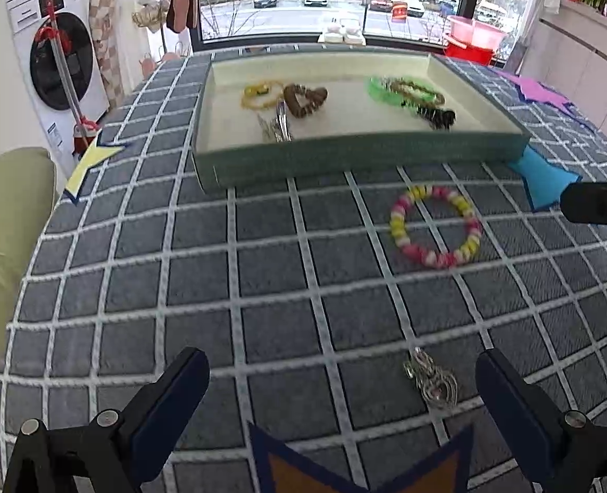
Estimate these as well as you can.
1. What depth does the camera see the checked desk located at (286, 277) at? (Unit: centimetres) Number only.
17.7
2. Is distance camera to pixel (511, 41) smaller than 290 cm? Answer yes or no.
Yes
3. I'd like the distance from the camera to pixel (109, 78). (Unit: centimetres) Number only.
141.2
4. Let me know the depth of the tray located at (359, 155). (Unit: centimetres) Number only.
22.3
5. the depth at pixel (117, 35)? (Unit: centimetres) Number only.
129.4
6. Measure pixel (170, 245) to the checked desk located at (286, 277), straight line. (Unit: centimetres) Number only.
7.9
